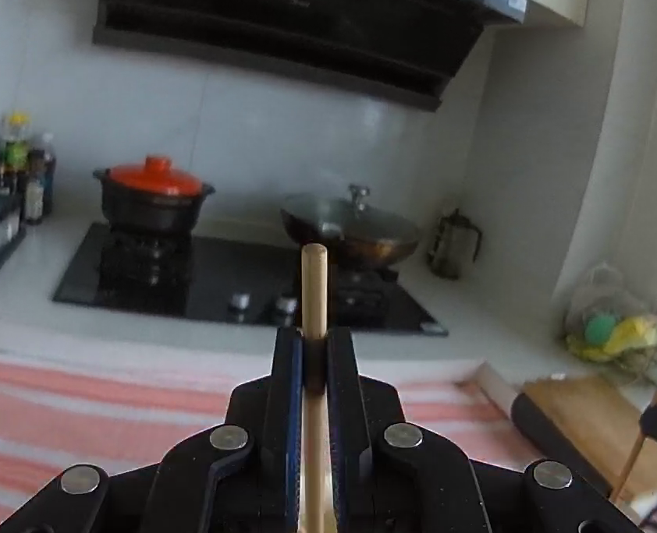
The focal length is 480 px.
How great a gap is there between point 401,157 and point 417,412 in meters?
0.776

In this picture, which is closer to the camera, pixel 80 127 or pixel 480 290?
pixel 80 127

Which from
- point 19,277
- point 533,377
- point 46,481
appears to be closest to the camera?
point 46,481

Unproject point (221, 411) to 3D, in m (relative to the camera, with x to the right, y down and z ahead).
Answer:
(-0.152, 0.213, 0.665)

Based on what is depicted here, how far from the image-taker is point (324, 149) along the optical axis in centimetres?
124.6

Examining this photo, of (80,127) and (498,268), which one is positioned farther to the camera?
(498,268)

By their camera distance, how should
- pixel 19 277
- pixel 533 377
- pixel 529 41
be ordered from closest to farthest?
1. pixel 19 277
2. pixel 533 377
3. pixel 529 41

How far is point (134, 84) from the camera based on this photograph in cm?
104.3

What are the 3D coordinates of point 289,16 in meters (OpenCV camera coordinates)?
(-0.082, -0.544, 0.950)

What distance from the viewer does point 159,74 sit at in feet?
3.455

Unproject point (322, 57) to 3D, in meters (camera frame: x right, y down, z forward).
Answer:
(-0.011, -0.495, 1.069)

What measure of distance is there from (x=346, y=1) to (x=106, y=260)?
74.2 centimetres

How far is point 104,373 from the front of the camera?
2.164ft

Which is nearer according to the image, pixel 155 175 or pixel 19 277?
pixel 19 277

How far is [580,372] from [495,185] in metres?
0.565

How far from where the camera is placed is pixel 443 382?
0.876 meters

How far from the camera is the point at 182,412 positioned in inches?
25.12

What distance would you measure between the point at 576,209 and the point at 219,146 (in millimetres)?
868

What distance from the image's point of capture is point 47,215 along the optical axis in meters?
1.037

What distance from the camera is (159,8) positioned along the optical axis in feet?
2.886

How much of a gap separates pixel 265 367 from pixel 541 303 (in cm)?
67.1

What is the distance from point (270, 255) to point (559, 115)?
784 millimetres

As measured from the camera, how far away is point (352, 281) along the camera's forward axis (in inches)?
40.01
